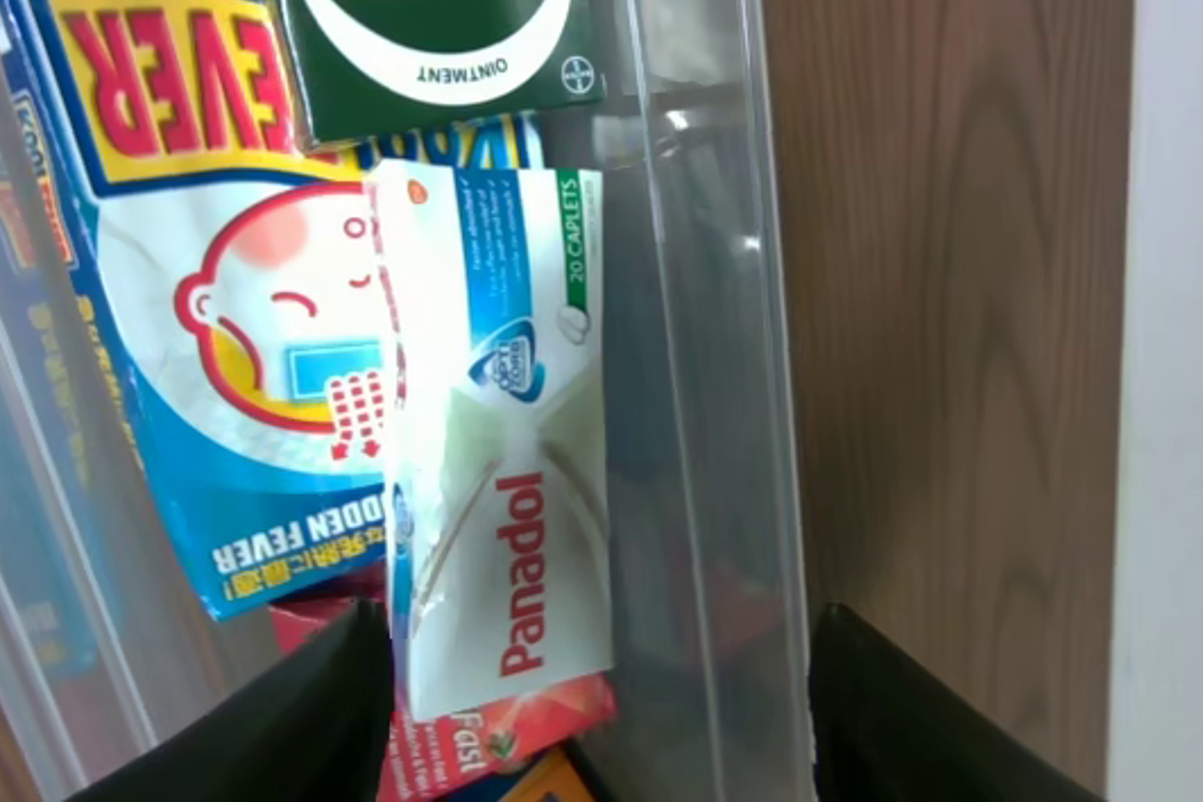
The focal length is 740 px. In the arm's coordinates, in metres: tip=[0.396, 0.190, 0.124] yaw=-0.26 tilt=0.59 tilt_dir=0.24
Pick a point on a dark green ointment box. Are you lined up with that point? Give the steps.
Dark green ointment box: at (451, 44)
Spot straight below the gripper: (430, 507)
Offset right in the picture ≈ 0.007 m
Offset up in the picture ≈ 0.094 m
Picture right, in the arm's axes = (cos(yaw), sin(yaw)) = (cos(-0.26), sin(-0.26)) = (0.966, -0.257)
Picture up, in the arm's axes = (-sin(yaw), cos(yaw)) = (0.257, 0.966)
Move = offset right × picture right + offset up × picture up = 0.007 × (0.966, -0.257) + 0.094 × (0.257, 0.966) = (0.031, 0.089) m
New position = tip + move = (0.396, 0.190) + (0.031, 0.089) = (0.427, 0.279) m
Distance to move = √(0.031² + 0.089²) = 0.094 m
Lined up (within 0.02 m)? 0.094 ≥ 0.02, so no
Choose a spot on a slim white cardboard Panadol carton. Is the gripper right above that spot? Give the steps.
Slim white cardboard Panadol carton: at (497, 442)
Spot straight below the gripper: (430, 507)
Offset right in the picture ≈ 0.015 m
Offset up in the picture ≈ 0.013 m
Picture right, in the arm's axes = (cos(yaw), sin(yaw)) = (cos(-0.26), sin(-0.26)) = (0.966, -0.257)
Picture up, in the arm's axes = (-sin(yaw), cos(yaw)) = (0.257, 0.966)
Move = offset right × picture right + offset up × picture up = 0.015 × (0.966, -0.257) + 0.013 × (0.257, 0.966) = (0.018, 0.009) m
New position = tip + move = (0.396, 0.190) + (0.018, 0.009) = (0.414, 0.199) m
Distance to move = √(0.018² + 0.009²) = 0.02012 m
Lined up (within 0.02 m)? 0.02012 ≥ 0.02, so no
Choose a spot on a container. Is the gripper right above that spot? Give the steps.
Container: at (710, 327)
Spot straight below the gripper: (430, 507)
Offset right in the picture ≈ 0.120 m
Offset up in the picture ≈ 0.031 m
Picture right, in the arm's axes = (cos(yaw), sin(yaw)) = (cos(-0.26), sin(-0.26)) = (0.966, -0.257)
Picture up, in the arm's axes = (-sin(yaw), cos(yaw)) = (0.257, 0.966)
Move = offset right × picture right + offset up × picture up = 0.120 × (0.966, -0.257) + 0.031 × (0.257, 0.966) = (0.124, -0.001) m
New position = tip + move = (0.396, 0.190) + (0.124, -0.001) = (0.520, 0.189) m
Distance to move = √(0.124² + (-0.001)²) = 0.124 m
Lined up (within 0.02 m)? 0.124 ≥ 0.02, so no
